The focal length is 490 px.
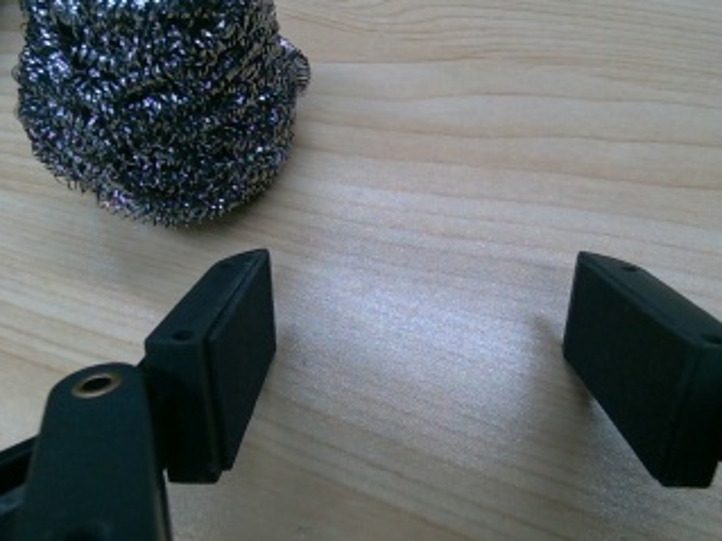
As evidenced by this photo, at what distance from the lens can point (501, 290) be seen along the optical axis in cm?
11.3

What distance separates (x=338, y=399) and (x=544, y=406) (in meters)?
0.04

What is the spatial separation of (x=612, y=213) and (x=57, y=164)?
0.420ft

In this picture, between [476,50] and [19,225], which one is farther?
[476,50]

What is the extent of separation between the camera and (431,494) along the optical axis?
0.09 metres

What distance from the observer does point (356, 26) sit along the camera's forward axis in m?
0.16

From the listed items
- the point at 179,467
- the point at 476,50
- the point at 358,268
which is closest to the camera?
the point at 179,467

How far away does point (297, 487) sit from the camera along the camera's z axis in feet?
0.31

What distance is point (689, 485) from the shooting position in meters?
0.07

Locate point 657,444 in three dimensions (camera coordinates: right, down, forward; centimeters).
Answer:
(4.2, 2.5, 6.8)

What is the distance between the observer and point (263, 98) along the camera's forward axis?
0.348 ft

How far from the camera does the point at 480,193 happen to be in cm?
12.7

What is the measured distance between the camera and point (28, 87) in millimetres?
93

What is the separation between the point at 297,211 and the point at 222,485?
0.212 feet

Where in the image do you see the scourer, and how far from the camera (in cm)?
(161, 100), 9.1 cm

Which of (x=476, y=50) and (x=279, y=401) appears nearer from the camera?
(x=279, y=401)

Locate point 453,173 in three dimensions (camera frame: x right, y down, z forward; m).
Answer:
(0.025, -0.026, 0.130)
